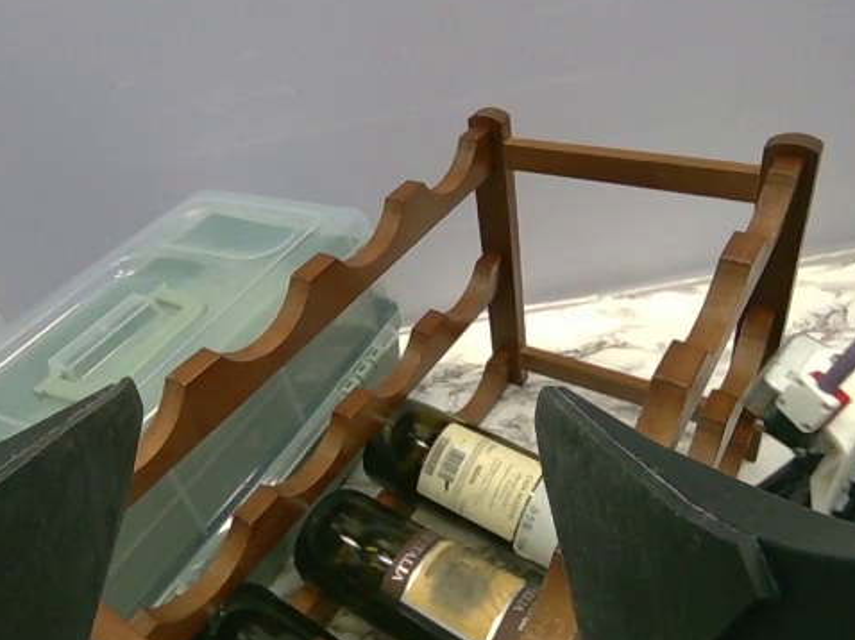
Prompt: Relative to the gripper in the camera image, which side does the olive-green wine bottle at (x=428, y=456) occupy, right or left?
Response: right

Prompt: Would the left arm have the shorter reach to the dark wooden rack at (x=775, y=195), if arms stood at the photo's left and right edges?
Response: no

